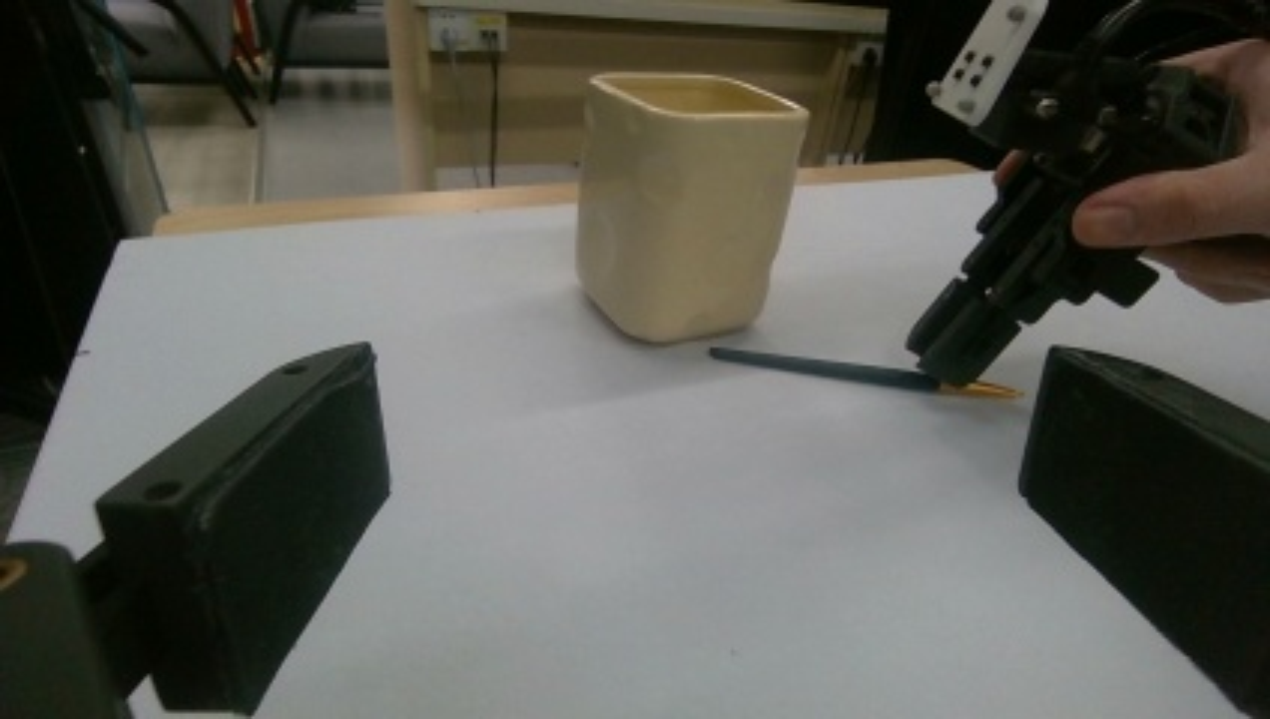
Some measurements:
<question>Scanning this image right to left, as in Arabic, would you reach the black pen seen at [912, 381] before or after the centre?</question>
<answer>Before</answer>
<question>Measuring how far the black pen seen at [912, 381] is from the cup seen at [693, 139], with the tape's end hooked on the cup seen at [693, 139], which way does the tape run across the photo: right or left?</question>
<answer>Right</answer>
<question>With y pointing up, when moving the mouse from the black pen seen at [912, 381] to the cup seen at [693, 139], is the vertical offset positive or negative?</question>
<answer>Positive</answer>
